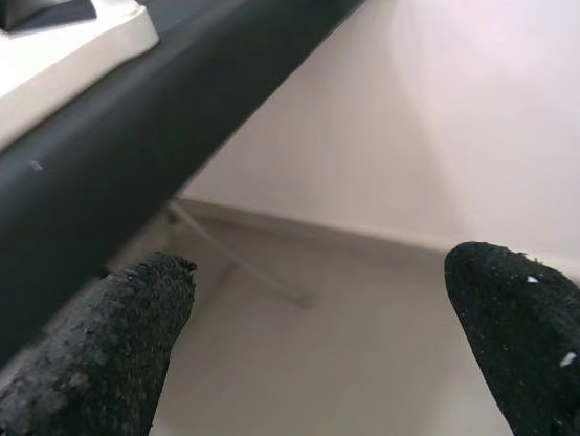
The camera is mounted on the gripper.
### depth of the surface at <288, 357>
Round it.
Roughly 32 inches

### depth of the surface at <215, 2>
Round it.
Roughly 16 inches

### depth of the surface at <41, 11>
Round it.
Roughly 33 inches

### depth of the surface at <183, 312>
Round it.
Roughly 4 inches

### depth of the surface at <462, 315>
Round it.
Roughly 4 inches

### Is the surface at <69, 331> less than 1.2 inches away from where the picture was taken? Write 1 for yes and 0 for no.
0

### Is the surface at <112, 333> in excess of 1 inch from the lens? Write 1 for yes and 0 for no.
1

